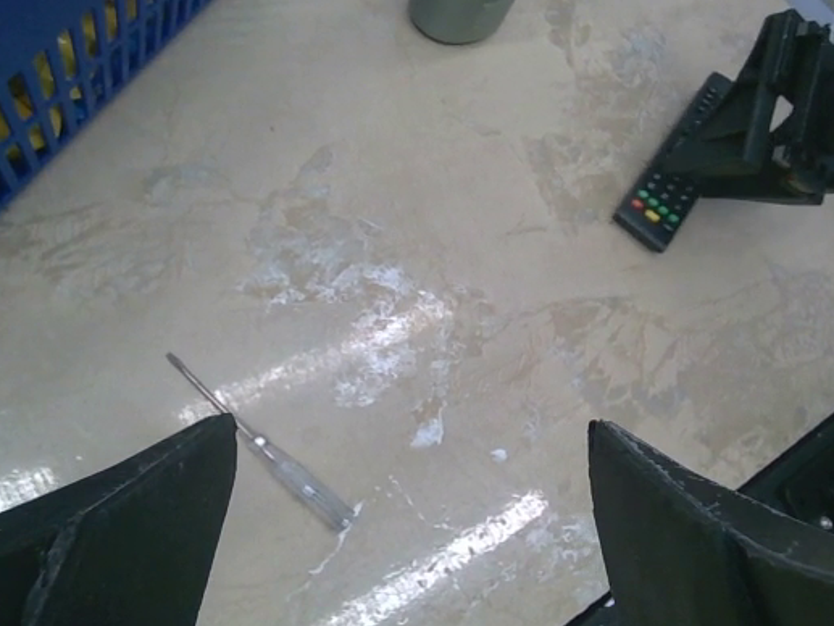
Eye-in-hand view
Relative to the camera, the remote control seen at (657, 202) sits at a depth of forty-eight centimetres.
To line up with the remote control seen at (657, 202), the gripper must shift right.
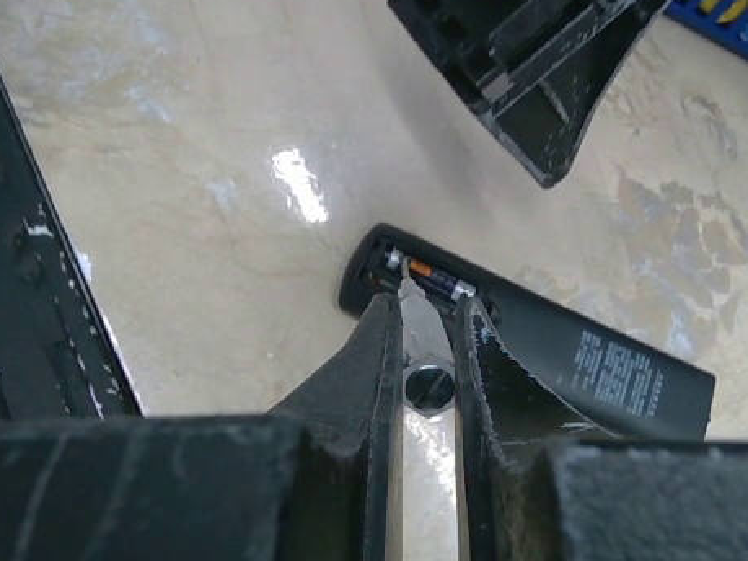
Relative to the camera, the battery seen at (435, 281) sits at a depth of twenty-nine centimetres.
